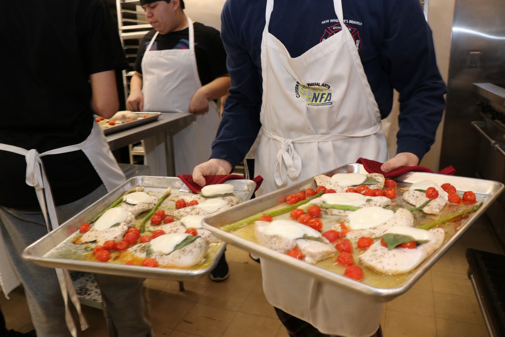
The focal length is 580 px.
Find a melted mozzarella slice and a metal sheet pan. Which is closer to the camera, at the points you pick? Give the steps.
Melted mozzarella slice: at (290, 230), depth ≈ 127.0 cm
Metal sheet pan: at (68, 230), depth ≈ 144.0 cm
Compare the depths: 127.0 < 144.0
Closer: melted mozzarella slice
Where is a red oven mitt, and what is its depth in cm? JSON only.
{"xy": [399, 170], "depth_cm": 159.5}
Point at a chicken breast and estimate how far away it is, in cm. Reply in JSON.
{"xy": [400, 255], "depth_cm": 118.0}
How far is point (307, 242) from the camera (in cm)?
124.3
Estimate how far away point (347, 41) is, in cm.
166.1
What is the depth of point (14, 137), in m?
1.724
